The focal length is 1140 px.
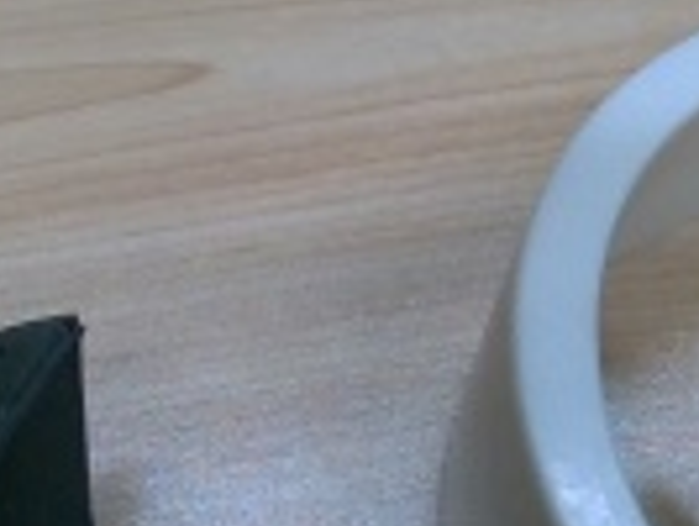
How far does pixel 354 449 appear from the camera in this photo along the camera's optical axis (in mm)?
111

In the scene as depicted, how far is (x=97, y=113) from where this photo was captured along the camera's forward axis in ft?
0.438

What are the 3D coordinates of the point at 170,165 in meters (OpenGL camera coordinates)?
(-0.020, 0.011, -0.130)

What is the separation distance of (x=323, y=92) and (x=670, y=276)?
0.045 meters

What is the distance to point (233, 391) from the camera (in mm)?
114

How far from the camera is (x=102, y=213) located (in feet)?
0.412

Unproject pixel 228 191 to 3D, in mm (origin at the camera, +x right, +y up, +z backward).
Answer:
(-14, 8, -128)

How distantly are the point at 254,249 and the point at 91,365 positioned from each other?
0.072ft

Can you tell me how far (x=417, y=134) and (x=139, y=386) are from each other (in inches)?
1.76

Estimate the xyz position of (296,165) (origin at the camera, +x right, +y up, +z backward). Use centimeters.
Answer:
(-0.6, 1.1, -13.1)

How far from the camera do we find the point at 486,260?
4.91 inches

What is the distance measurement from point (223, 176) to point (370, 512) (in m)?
0.043

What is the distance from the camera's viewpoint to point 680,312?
12.2cm

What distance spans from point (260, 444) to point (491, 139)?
0.047 meters

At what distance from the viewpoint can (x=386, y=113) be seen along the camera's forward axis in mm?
136

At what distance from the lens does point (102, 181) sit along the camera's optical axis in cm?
12.8

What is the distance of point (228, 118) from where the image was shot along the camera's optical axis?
0.440ft
